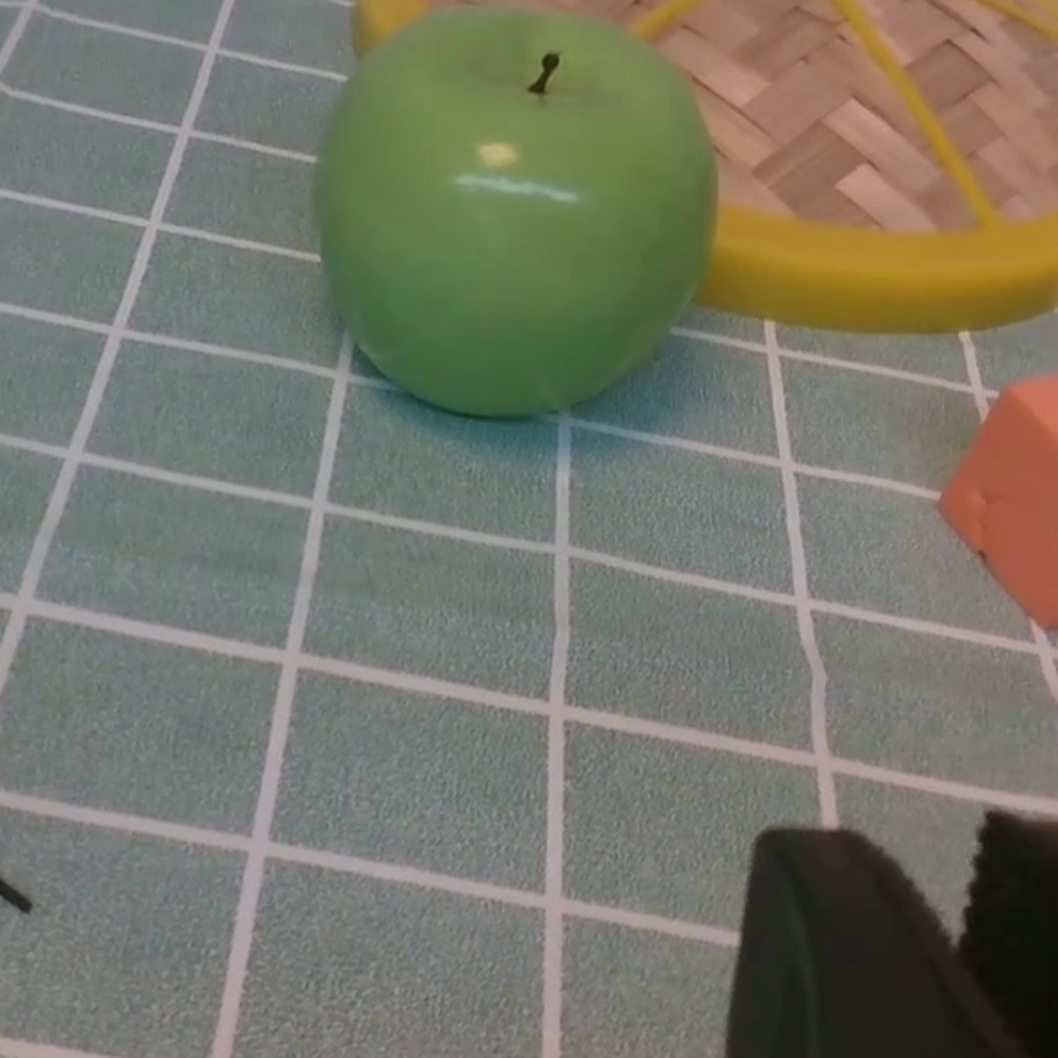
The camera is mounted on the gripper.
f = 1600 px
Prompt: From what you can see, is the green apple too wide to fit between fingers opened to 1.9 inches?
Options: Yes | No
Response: Yes

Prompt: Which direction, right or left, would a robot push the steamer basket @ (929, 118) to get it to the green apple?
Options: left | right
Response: left

